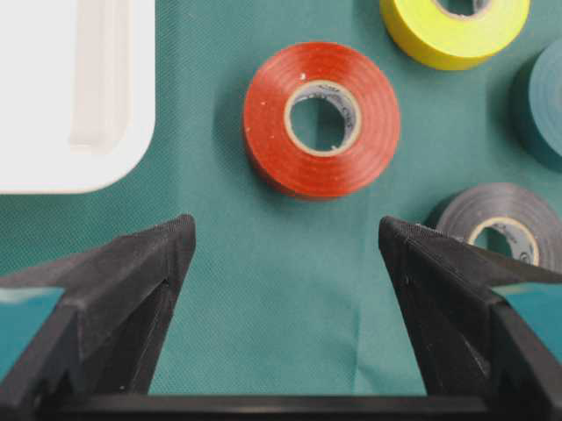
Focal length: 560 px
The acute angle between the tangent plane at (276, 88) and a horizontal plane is 3°.
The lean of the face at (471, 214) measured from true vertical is 90°.
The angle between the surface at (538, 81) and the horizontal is 4°.
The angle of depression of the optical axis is 78°.
